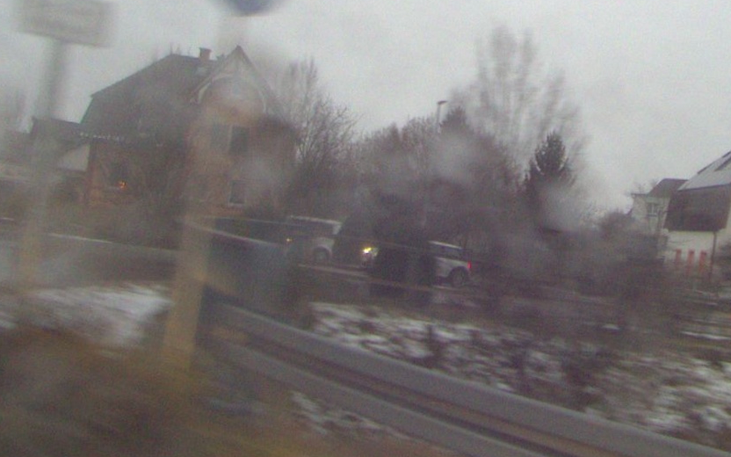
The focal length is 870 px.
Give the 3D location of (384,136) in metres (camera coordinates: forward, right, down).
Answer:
(47.38, 1.14, -4.82)

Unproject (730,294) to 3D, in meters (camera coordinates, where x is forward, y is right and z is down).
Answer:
(21.45, 9.41, 1.66)

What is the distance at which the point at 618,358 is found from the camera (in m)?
8.22

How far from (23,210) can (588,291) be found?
2256 cm

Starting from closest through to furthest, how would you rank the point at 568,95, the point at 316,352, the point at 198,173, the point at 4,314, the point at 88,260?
the point at 4,314 → the point at 316,352 → the point at 568,95 → the point at 88,260 → the point at 198,173

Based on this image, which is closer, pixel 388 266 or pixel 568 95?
pixel 388 266

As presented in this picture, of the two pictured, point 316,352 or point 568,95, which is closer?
point 316,352

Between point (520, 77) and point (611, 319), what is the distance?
10824 mm

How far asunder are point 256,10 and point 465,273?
44.1 feet

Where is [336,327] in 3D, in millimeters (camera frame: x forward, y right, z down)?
(13283, -415, 1437)

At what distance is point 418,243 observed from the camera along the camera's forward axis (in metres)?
15.8

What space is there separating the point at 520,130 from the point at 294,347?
731 centimetres

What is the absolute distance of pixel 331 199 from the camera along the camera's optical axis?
3269 cm

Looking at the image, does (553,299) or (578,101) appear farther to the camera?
(578,101)

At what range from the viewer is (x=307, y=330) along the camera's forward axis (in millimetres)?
13175

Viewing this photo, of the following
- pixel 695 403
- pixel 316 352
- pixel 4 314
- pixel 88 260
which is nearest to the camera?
pixel 4 314

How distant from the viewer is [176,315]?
298 inches

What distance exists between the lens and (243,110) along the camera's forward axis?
48219 mm

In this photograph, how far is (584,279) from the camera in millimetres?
8196

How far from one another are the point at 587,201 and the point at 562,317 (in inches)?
441

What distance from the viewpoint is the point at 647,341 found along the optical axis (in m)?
7.62

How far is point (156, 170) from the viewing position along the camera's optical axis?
111ft

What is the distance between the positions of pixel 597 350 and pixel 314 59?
4.65 metres
